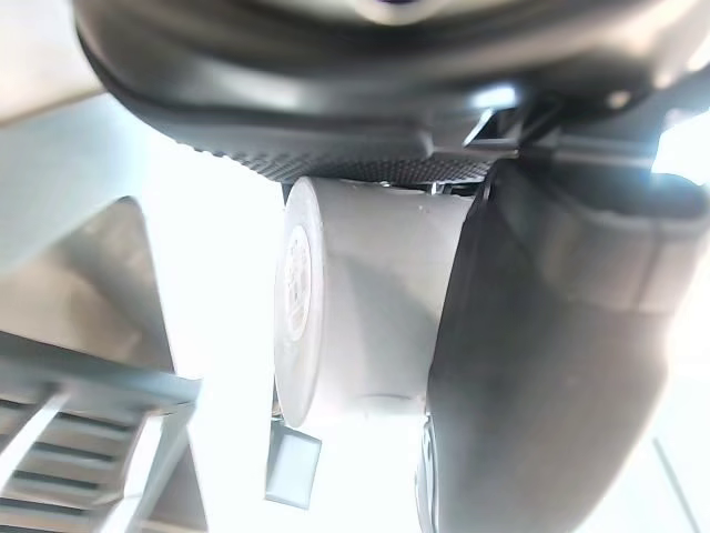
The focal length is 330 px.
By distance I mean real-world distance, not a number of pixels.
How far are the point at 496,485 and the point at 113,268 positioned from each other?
120 millimetres

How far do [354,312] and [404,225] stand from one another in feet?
0.073

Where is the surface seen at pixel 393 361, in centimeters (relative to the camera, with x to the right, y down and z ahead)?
(0.5, 1.6, 6.8)

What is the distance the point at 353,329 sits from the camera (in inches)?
2.61

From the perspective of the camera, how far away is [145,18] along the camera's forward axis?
39 mm

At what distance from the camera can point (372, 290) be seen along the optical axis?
0.066m

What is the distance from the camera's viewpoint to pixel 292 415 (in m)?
0.082

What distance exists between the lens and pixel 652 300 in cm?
4.3

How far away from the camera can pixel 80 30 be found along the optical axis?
0.133 ft

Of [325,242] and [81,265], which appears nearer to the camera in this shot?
[325,242]

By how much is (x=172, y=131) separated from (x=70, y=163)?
52mm

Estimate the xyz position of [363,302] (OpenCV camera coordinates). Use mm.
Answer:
(-2, 4, 66)

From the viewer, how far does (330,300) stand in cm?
6.5

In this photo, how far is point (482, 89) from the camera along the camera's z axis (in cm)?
4.3

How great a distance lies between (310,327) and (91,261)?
76mm

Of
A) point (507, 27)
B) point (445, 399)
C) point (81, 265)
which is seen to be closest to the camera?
point (507, 27)

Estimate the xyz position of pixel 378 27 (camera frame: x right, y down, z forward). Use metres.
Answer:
(0.001, -0.030, 0.039)

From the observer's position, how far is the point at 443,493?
65mm

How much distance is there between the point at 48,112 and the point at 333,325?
82 mm

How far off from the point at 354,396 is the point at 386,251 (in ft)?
0.102

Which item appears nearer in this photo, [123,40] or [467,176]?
[123,40]

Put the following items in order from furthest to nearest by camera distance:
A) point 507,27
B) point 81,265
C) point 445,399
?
point 81,265 → point 445,399 → point 507,27

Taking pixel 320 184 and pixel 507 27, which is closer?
pixel 507 27
